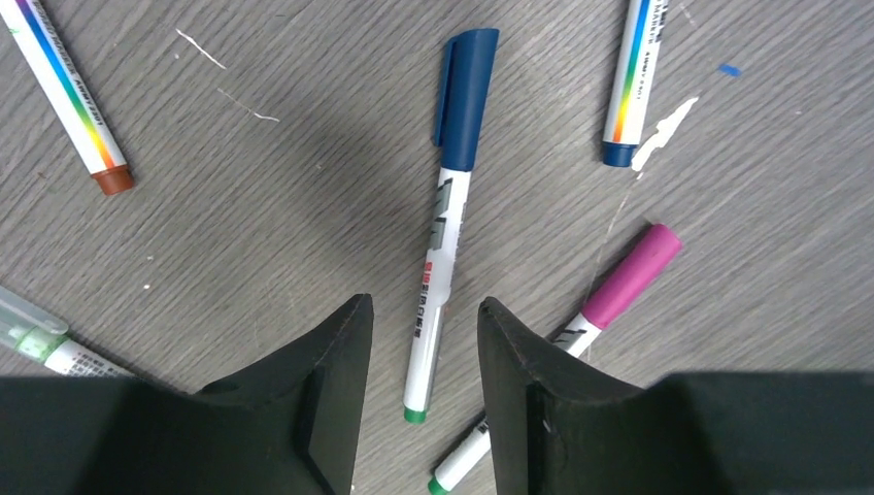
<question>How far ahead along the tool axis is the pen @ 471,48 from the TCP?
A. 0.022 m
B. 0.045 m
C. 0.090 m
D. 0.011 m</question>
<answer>B</answer>
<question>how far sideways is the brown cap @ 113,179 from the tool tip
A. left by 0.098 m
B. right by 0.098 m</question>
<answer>A</answer>
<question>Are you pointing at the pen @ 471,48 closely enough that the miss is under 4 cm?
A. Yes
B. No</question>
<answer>B</answer>
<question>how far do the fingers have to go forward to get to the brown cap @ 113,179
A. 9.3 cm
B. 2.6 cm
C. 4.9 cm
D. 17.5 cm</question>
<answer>B</answer>
